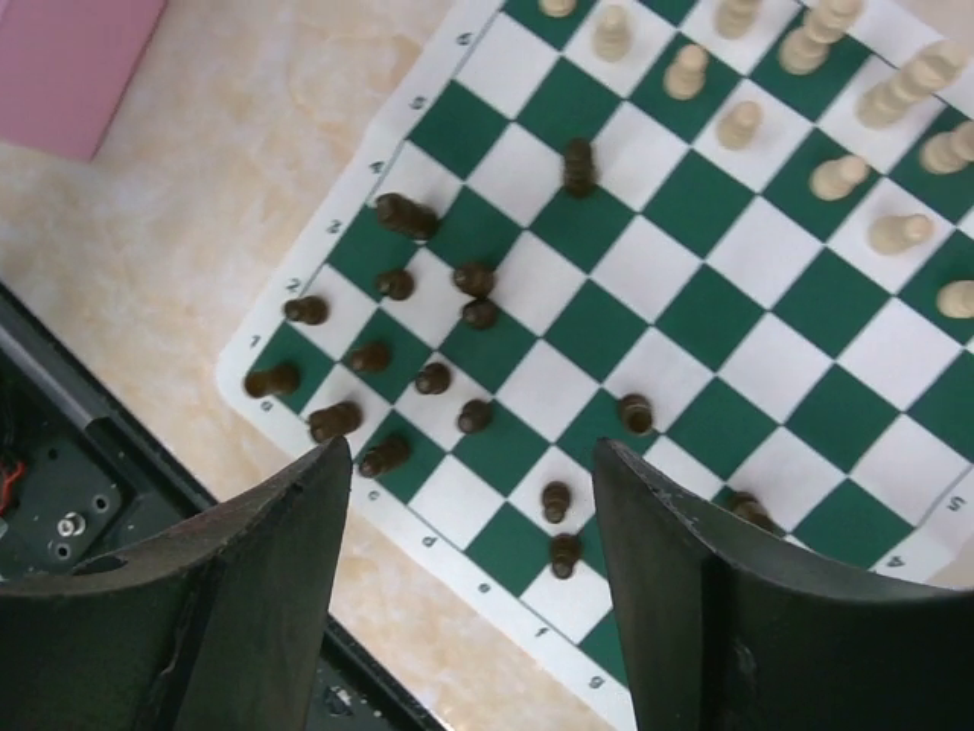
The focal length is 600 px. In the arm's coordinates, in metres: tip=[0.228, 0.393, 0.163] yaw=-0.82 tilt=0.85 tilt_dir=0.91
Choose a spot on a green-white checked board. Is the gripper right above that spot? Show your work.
Green-white checked board: at (799, 366)
Spot straight below the gripper: (527, 402)
Offset right in the picture ~ 0.124 m
Offset up in the picture ~ 0.018 m
Picture right, in the arm's axes = (cos(yaw), sin(yaw)) = (cos(-0.82), sin(-0.82)) = (0.682, -0.731)
Picture up, in the arm's axes = (-sin(yaw), cos(yaw)) = (0.731, 0.682)
Move = offset right * picture right + offset up * picture up = 0.124 * (0.682, -0.731) + 0.018 * (0.731, 0.682) = (0.098, -0.078) m
Target = tip + move = (0.228, 0.393) + (0.098, -0.078) = (0.326, 0.315) m
Distance to move = sqrt(0.098**2 + (-0.078)**2) = 0.125 m
Lined up (within 0.02 m)? 0.125 >= 0.02, so no
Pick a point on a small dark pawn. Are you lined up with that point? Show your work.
Small dark pawn: at (282, 379)
Spot straight below the gripper: (527, 402)
Offset right in the picture ~ -0.123 m
Offset up in the picture ~ 0.009 m
Picture right, in the arm's axes = (cos(yaw), sin(yaw)) = (cos(-0.82), sin(-0.82)) = (0.682, -0.731)
Picture up, in the arm's axes = (-sin(yaw), cos(yaw)) = (0.731, 0.682)
Move = offset right * picture right + offset up * picture up = -0.123 * (0.682, -0.731) + 0.009 * (0.731, 0.682) = (-0.077, 0.096) m
Target = tip + move = (0.228, 0.393) + (-0.077, 0.096) = (0.151, 0.489) m
Distance to move = sqrt((-0.077)**2 + 0.096**2) = 0.123 m
Lined up (within 0.02 m)? 0.123 >= 0.02, so no
